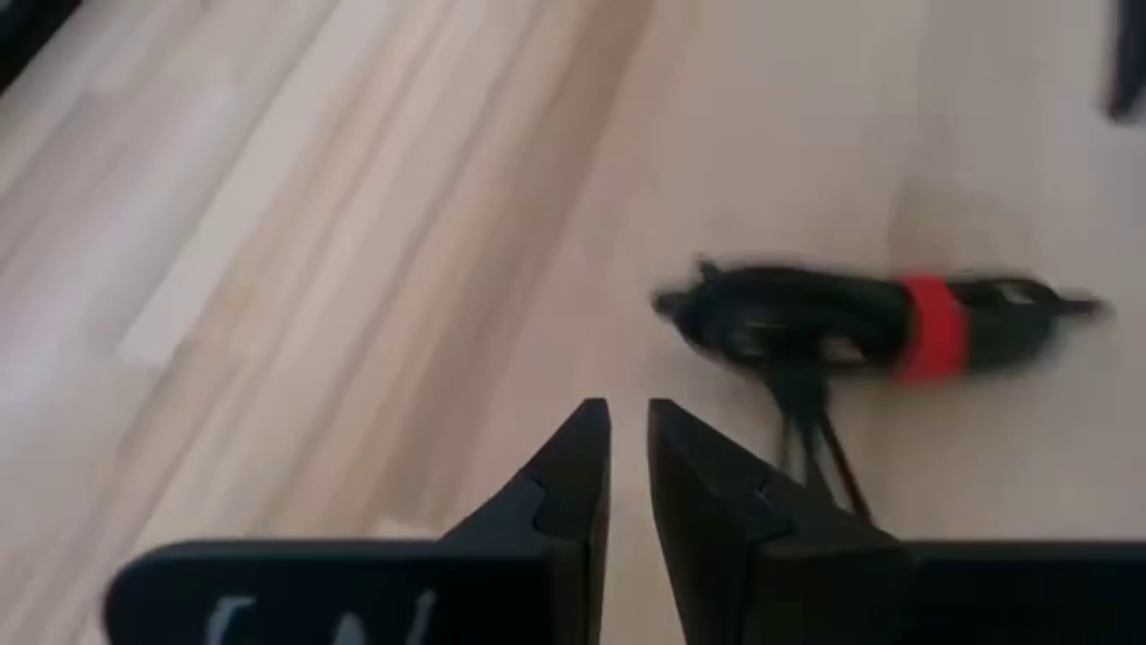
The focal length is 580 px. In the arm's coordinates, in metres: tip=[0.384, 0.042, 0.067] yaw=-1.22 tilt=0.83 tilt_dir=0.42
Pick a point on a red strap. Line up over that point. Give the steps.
Red strap: at (937, 346)
Where the gripper would land: (630, 501)
Error right in the image ~ 0.082 m
Error up in the image ~ 0.033 m
Image right, in the arm's axes = (cos(yaw), sin(yaw)) = (cos(-1.22), sin(-1.22)) = (0.344, -0.939)
Image up, in the arm's axes = (-sin(yaw), cos(yaw)) = (0.939, 0.344)
Move = error right * image right + error up * image up = 0.082 * (0.344, -0.939) + 0.033 * (0.939, 0.344) = (0.059, -0.066) m
Goal = tip + move = (0.384, 0.042) + (0.059, -0.066) = (0.443, -0.024) m
Length of the move = sqrt(0.059**2 + (-0.066)**2) = 0.089 m
Already lined up (within 0.02 m)? 0.089 >= 0.02, so no
